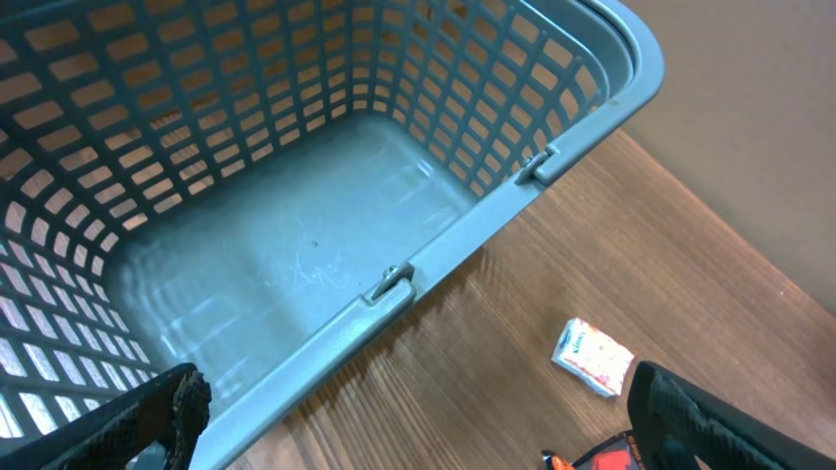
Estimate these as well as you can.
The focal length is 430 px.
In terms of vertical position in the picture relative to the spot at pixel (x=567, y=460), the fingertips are further up.
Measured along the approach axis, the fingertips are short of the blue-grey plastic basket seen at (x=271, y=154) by 39.4 centimeters.
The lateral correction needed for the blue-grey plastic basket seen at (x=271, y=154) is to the left.
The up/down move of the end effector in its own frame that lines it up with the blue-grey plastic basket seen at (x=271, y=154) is 5.4 centimeters down.
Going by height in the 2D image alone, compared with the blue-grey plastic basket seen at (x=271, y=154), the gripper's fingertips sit lower.
